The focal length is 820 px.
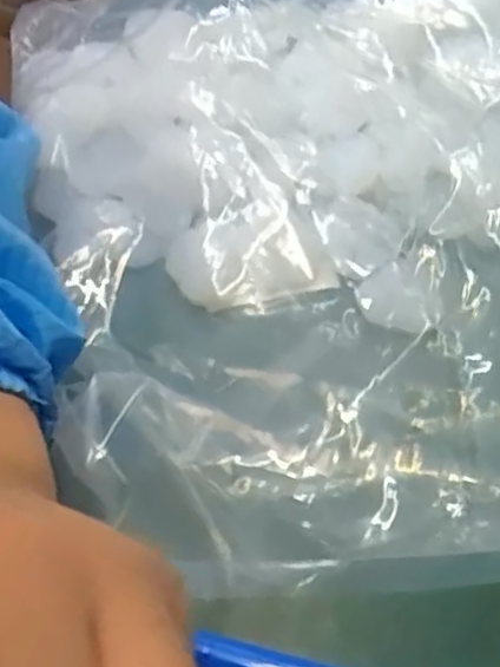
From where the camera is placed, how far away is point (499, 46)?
388 mm

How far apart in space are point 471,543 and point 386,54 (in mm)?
241

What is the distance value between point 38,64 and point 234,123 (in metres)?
0.138

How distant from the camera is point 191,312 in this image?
359 millimetres

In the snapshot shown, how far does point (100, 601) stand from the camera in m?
0.172

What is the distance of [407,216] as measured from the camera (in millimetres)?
373

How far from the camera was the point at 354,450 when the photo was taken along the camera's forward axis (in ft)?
1.019

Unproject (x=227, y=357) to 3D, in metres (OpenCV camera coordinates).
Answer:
(-0.009, 0.010, 0.347)

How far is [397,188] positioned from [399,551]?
18.6 cm

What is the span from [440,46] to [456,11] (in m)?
0.024

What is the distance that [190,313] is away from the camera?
0.359 metres

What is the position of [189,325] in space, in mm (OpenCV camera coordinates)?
(-25, -4, 354)

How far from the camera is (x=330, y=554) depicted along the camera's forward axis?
0.249 m

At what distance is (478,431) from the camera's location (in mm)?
306

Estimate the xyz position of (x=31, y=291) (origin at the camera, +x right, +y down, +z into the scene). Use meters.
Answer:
(-0.073, -0.014, 0.288)

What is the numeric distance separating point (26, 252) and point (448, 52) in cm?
23.1

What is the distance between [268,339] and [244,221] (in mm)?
52

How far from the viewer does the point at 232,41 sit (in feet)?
1.232
